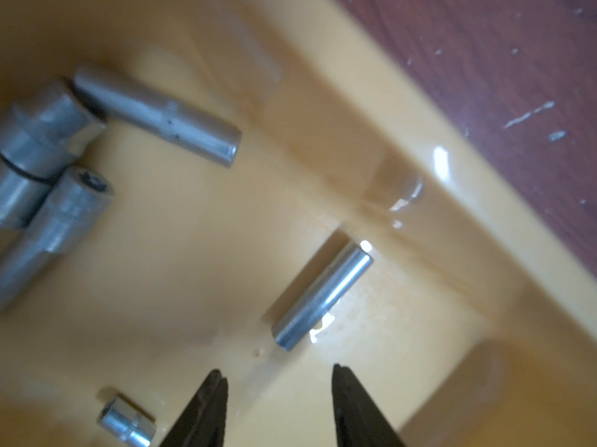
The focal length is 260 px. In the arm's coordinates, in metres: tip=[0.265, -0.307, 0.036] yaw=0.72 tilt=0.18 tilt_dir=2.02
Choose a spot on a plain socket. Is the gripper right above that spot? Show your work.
Plain socket: at (322, 298)
Spot straight below the gripper: (282, 345)
Error right in the picture ≈ 0.016 m
Error up in the picture ≈ 0.020 m
Picture right, in the arm's axes = (cos(yaw), sin(yaw)) = (cos(0.72), sin(0.72)) = (0.752, 0.659)
Picture up, in the arm's axes = (-sin(yaw), cos(yaw)) = (-0.659, 0.752)
Move = error right × picture right + error up × picture up = 0.016 × (0.752, 0.659) + 0.020 × (-0.659, 0.752) = (-0.001, 0.026) m
Goal = tip + move = (0.265, -0.307) + (-0.001, 0.026) = (0.264, -0.281) m
Distance to move = √((-0.001)² + 0.026²) = 0.026 m
Lined up (within 0.02 m)? 0.026 ≥ 0.02, so no
